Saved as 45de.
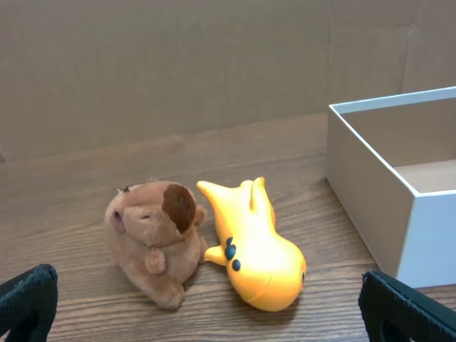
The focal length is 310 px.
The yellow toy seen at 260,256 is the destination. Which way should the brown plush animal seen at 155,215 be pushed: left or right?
Right.
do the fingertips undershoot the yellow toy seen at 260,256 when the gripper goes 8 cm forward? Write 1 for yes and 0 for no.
1
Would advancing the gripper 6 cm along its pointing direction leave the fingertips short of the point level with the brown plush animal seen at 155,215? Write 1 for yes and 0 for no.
1
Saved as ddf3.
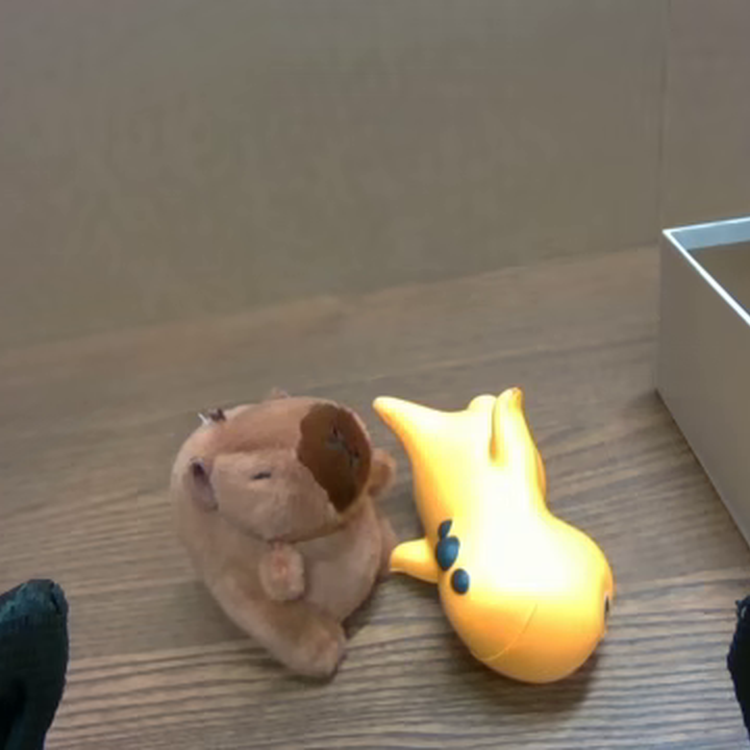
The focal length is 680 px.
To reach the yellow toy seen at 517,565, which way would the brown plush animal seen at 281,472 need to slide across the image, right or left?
Right.
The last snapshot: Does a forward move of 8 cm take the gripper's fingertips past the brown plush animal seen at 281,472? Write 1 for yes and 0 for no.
0
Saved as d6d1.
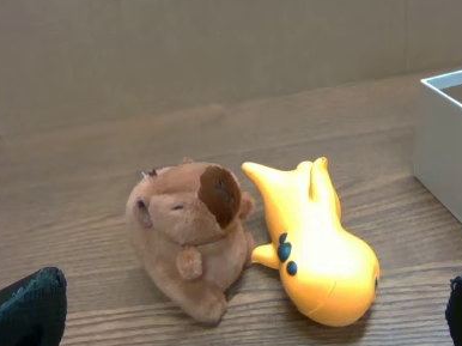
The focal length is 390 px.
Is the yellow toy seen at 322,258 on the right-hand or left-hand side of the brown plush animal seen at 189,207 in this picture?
Right.
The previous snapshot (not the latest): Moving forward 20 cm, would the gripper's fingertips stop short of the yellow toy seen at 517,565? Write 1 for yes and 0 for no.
0
